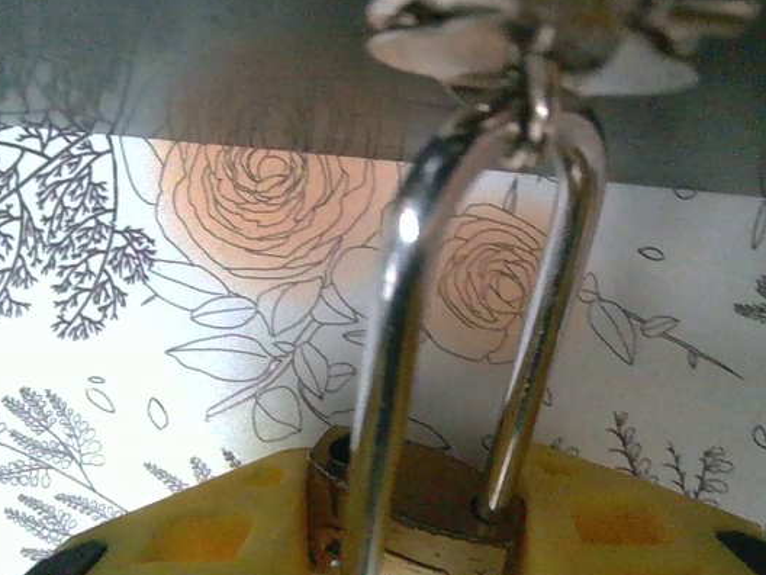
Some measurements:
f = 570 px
**Question:** Would a left-to-right scan of this photo reach the padlock near column 418, row 543 before the clasp near column 541, row 50?
**Answer:** Yes

**Question:** If the photo were read like a map with north at the top, which of the padlock near column 418, row 543 or the clasp near column 541, row 50 would be further south?
**Answer:** The padlock

**Question:** Which direction, as seen by the camera, would carry the padlock near column 418, row 543 toward the clasp near column 541, row 50 rather than away from it: right or left?
**Answer:** Right

**Question:** If the box near column 151, row 29 were knocked straight sideways toward the closer of the photo's left and right edges, which edge would it head for, right or left?
**Answer:** Left

